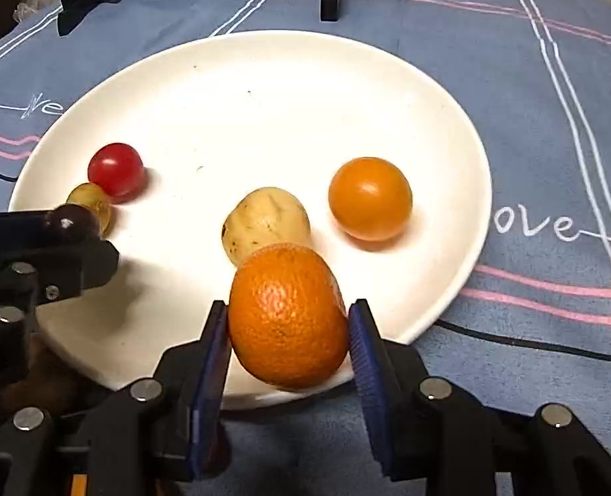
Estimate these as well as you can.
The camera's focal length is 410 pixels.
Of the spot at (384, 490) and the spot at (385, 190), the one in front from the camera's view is the spot at (384, 490).
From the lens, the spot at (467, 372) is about 15.7cm away.
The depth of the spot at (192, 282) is 18.6cm.
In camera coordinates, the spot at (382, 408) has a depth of 7.8cm.
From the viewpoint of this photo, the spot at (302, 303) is 10.8cm away.
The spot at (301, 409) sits 15.3cm from the camera.
